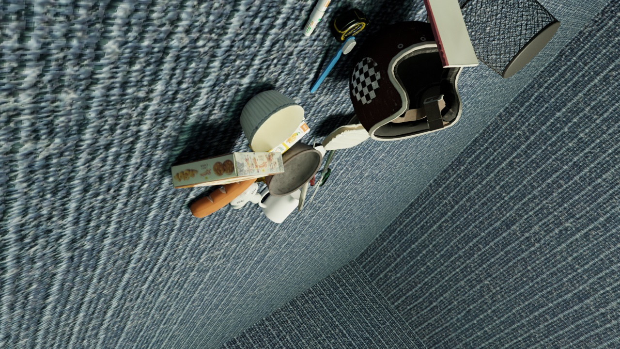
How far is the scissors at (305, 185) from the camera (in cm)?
112.3
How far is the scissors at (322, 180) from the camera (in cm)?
127.8
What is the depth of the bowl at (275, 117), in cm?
79.3
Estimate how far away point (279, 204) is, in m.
1.139
